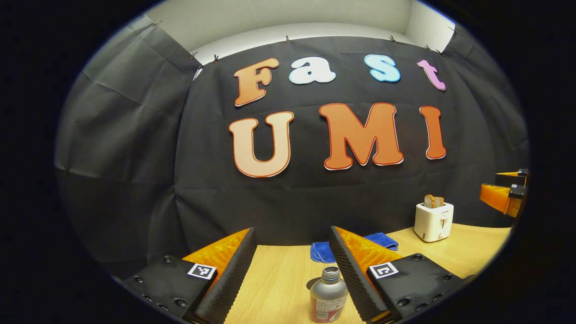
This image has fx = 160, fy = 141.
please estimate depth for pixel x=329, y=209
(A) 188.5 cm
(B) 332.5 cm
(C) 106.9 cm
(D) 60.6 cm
D

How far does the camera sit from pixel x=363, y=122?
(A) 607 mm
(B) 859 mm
A

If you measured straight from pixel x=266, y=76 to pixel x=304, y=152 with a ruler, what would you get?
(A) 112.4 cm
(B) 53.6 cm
B

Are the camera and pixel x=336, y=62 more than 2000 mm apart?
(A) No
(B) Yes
A

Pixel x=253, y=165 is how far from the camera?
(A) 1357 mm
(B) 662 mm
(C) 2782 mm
B

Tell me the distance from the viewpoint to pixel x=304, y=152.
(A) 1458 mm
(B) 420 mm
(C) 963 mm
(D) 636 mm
D

